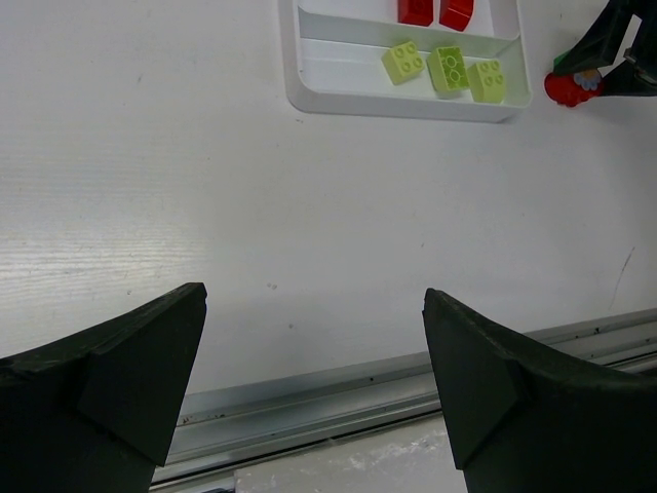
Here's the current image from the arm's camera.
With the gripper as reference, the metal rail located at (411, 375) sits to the right.
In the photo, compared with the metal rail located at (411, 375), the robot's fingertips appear higher.
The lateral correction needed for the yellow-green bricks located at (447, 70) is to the right.
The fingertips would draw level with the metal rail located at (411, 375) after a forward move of 84 millimeters.
